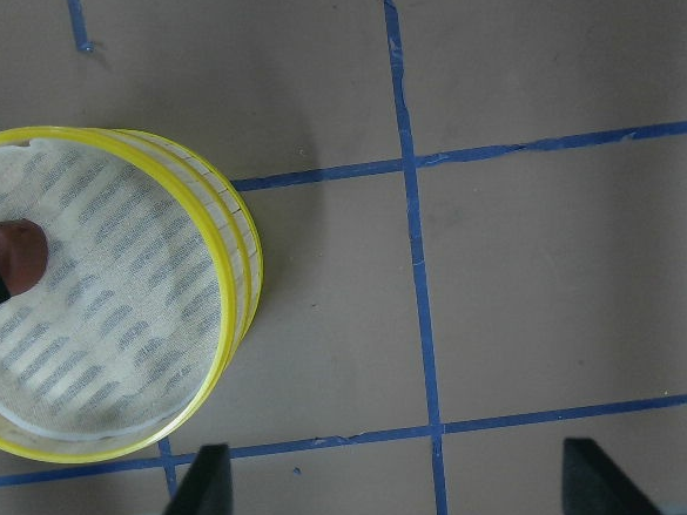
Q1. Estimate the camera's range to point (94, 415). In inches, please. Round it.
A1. 15 in

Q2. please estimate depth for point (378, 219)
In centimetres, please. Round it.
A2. 45 cm

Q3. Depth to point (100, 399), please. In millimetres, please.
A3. 391 mm

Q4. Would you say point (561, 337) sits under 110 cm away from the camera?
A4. Yes

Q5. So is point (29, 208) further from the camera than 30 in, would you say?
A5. No

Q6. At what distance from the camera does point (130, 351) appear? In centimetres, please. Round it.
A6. 38 cm

